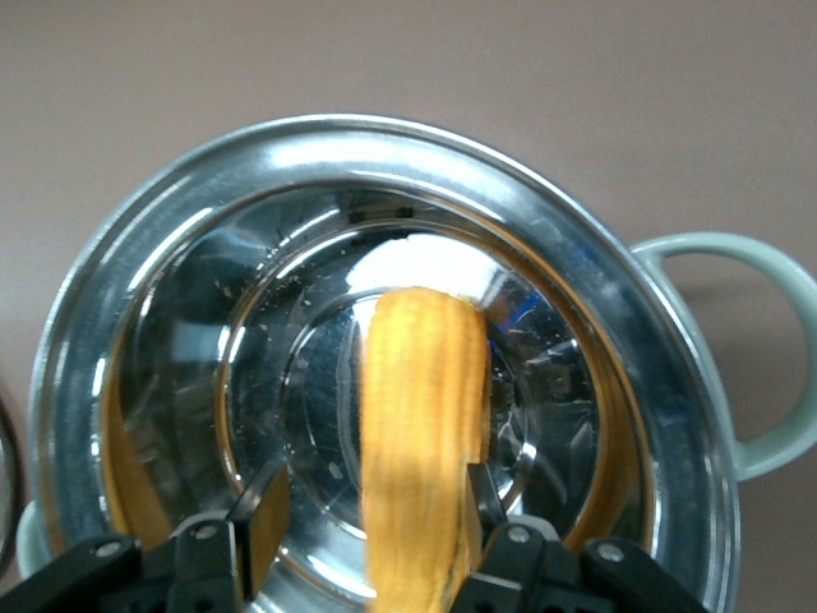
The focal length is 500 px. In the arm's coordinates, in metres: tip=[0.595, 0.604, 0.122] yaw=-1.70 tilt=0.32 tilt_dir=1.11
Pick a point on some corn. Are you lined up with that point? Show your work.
Corn: at (424, 408)
Spot straight below the gripper: (406, 460)
Offset right in the picture ≈ 0.007 m
Offset up in the picture ≈ 0.020 m
Picture right, in the arm's axes = (cos(yaw), sin(yaw)) = (cos(-1.70), sin(-1.70)) = (-0.129, -0.992)
Picture up, in the arm's axes = (-sin(yaw), cos(yaw)) = (0.992, -0.129)
Move = offset right × picture right + offset up × picture up = 0.007 × (-0.129, -0.992) + 0.020 × (0.992, -0.129) = (0.019, -0.010) m
New position = tip + move = (0.595, 0.604) + (0.019, -0.010) = (0.614, 0.594) m
Distance to move = √(0.019² + (-0.010)²) = 0.021 m
Lined up (within 0.02 m)? 0.021 ≥ 0.02, so no
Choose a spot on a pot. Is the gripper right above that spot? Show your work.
Pot: at (208, 322)
Spot straight below the gripper: (406, 460)
Offset right in the picture ≈ -0.096 m
Offset up in the picture ≈ 0.054 m
Picture right, in the arm's axes = (cos(yaw), sin(yaw)) = (cos(-1.70), sin(-1.70)) = (-0.129, -0.992)
Picture up, in the arm's axes = (-sin(yaw), cos(yaw)) = (0.992, -0.129)
Move = offset right × picture right + offset up × picture up = -0.096 × (-0.129, -0.992) + 0.054 × (0.992, -0.129) = (0.066, 0.088) m
New position = tip + move = (0.595, 0.604) + (0.066, 0.088) = (0.661, 0.692) m
Distance to move = √(0.066² + 0.088²) = 0.110 m
Lined up (within 0.02 m)? 0.110 ≥ 0.02, so no
